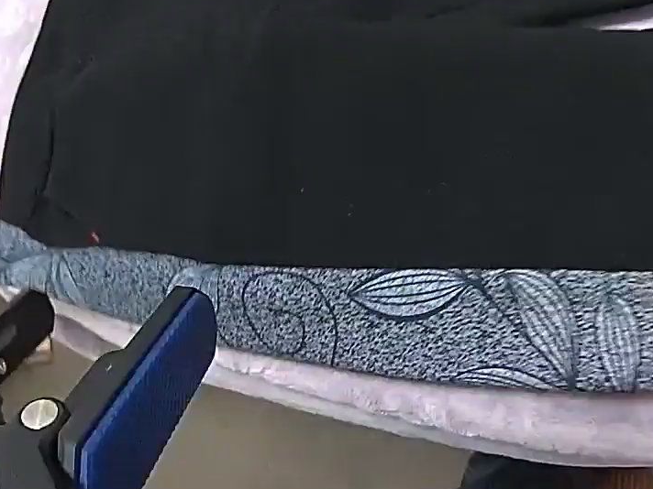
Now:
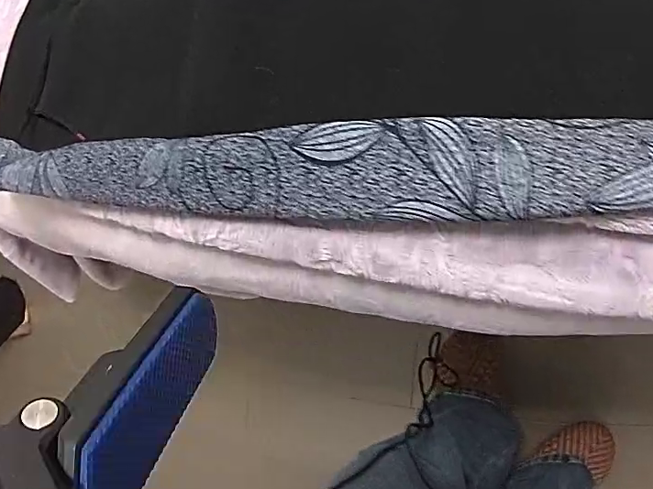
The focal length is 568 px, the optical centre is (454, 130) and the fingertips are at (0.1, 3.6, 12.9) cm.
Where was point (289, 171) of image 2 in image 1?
[348, 322]
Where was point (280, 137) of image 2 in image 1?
[335, 283]
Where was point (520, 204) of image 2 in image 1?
[627, 378]
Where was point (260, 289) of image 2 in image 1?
[311, 410]
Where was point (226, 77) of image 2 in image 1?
[262, 183]
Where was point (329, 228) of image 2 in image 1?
[397, 380]
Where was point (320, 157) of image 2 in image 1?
[387, 311]
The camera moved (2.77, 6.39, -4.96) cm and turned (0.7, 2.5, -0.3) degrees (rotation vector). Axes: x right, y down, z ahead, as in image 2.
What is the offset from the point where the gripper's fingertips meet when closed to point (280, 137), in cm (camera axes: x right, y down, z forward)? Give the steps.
Match in image 1: (335, 283)
Lens distortion: small
Without the rotation = (335, 283) rotated by (-0.7, -2.5, 0.3) degrees = (308, 291)
Parallax in y = 291 − 137 = 154 px
Pixels from centre = 291 − 130 = 161 px
Depth = (focal length × move down − pixels from centre × move ahead) ÷ parallax = (568 × 6.39 − 161 × (-4.96)) ÷ 154 = (3629.52 − (-798.56)) ÷ 154 = 4428.08 ÷ 154 = 28.8 cm
Right of the camera ≈ -9.1 cm
Down from the camera ≈ 0.4 cm
Offset = (right, down, depth) − fingertips = (-9.1, 0.4, 28.8) − (0.1, 3.6, 12.9) = (-9.2, -3.2, 15.9) cm
Between the fingers? no
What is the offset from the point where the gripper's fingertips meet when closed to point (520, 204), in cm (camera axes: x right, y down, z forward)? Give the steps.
Match in image 1: (627, 378)
Lens distortion: too large to triangulate
Estimated depth ≈ 24.1 cm
Right of the camera = (x − centre x) × depth ÷ focal length = (520 − 454) × 24.1 ÷ 568 = 2.8 cm
Down from the camera = (y − centre y) × depth ÷ focal length = (204 − 130) × 24.1 ÷ 568 = 3.1 cm
Offset = (right, down, depth) − fingertips = (2.8, 3.1, 24.1) − (0.1, 3.6, 12.9) = (2.7, -0.5, 11.2) cm
Between the fingers? no
